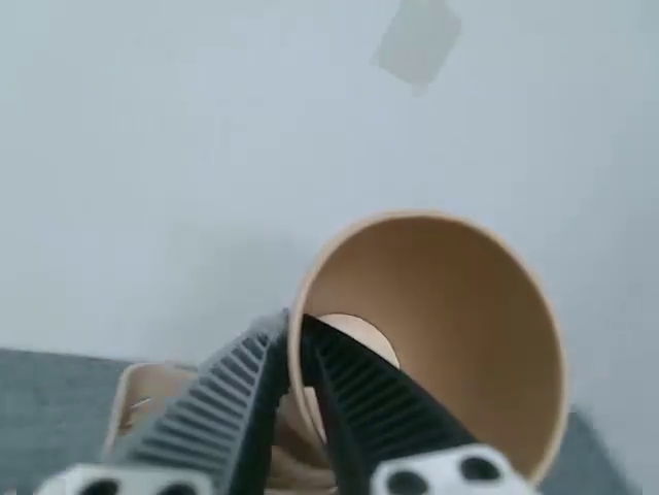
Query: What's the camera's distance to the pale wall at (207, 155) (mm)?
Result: 372 mm
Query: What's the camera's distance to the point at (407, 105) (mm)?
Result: 392 mm
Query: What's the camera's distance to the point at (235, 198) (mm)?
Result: 399 mm
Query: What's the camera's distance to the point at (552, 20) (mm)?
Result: 383 mm
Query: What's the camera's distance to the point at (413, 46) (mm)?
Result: 368 mm
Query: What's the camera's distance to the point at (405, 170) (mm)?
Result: 426 mm
